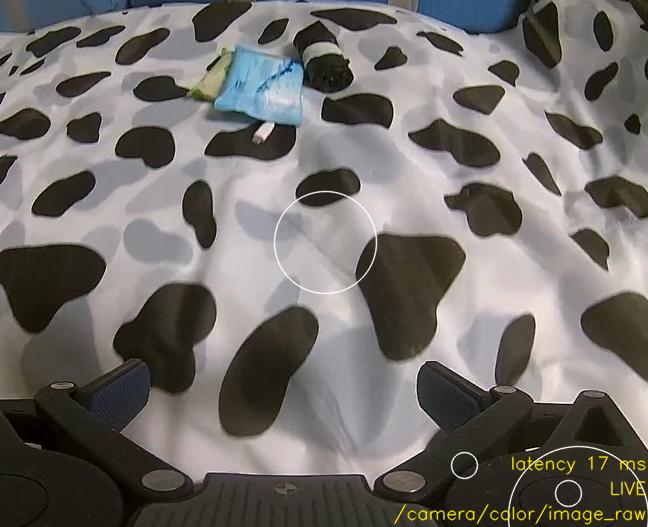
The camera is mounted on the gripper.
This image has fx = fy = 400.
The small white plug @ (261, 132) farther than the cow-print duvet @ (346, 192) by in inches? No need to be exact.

Roughly 2 inches.

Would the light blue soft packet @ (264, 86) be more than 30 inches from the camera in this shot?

No.

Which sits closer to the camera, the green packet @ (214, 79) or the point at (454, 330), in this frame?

The point at (454, 330).

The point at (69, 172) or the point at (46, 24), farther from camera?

The point at (46, 24).

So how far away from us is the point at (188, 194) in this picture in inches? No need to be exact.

Roughly 12 inches.

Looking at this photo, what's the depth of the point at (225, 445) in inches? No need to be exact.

Roughly 9 inches.

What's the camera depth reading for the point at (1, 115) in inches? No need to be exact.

Roughly 14 inches.

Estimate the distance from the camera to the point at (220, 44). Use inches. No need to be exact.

Roughly 18 inches.

